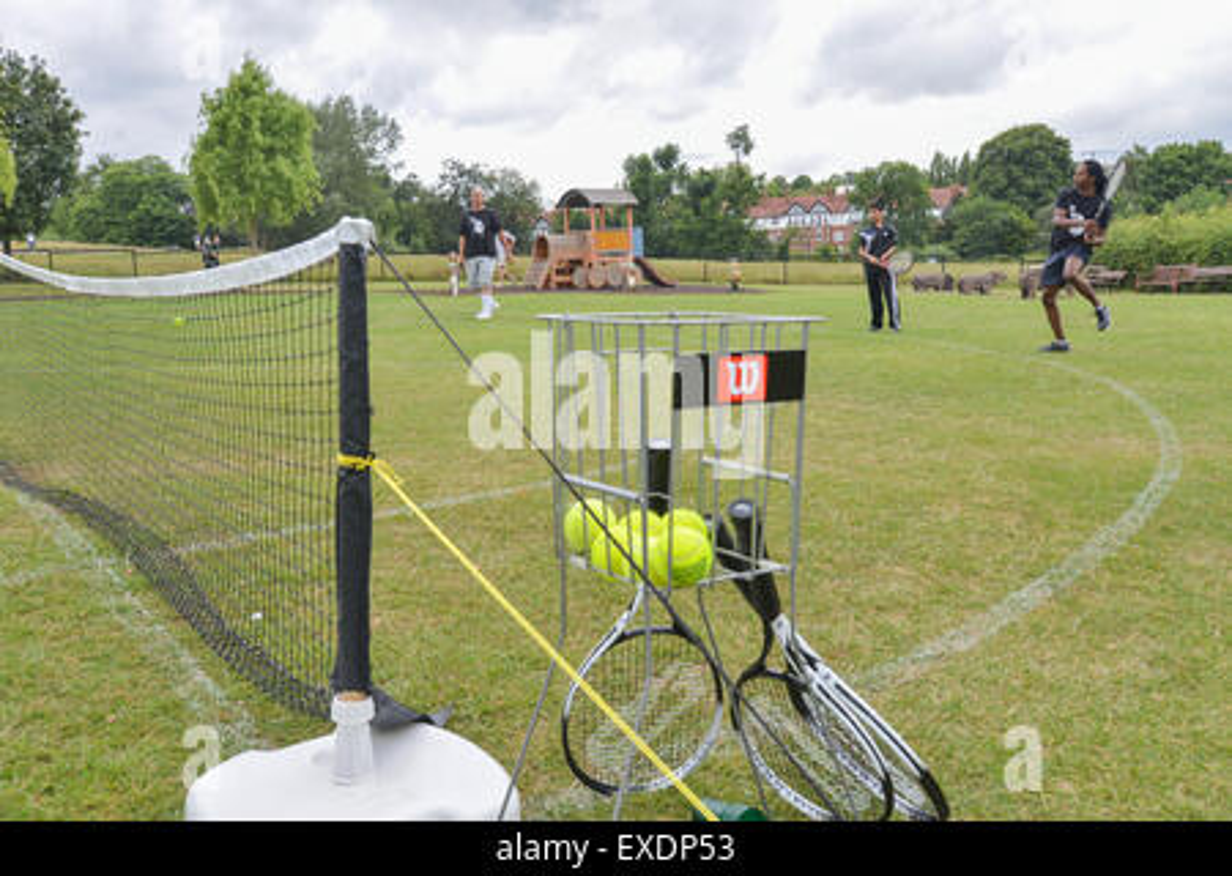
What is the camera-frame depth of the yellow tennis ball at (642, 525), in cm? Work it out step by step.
Edges: (616, 525), (662, 519)
Physical span across the line of sight ≈ 14.1 cm
Span in the image = √((662 - 616)² + (525 - 519)²) = 46 px
Focal length ≈ 910 px
Depth = focal length × physical span / span in the image = 910 × 14.1 / 46 = 278.9 cm
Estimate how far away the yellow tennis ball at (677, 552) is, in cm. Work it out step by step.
Edges: (648, 557), (714, 557)
Physical span across the line of sight ≈ 19.0 cm
Span in the image = 714 - 648 = 66 px
Depth = focal length × physical span / span in the image = 910 × 19.0 / 66 = 262.0 cm
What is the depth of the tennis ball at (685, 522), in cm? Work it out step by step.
Edges: (666, 514), (710, 532)
Physical span across the line of sight ≈ 14.3 cm
Span in the image = √((710 - 666)² + (532 - 514)²) = 48 px
Depth = focal length × physical span / span in the image = 910 × 14.3 / 48 = 271.1 cm
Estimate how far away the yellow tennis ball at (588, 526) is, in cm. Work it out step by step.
Edges: (602, 500), (566, 547)
Physical span across the line of sight ≈ 18.9 cm
Span in the image = √((602 - 566)² + (547 - 500)²) = 59 px
Depth = focal length × physical span / span in the image = 910 × 18.9 / 59 = 291.5 cm
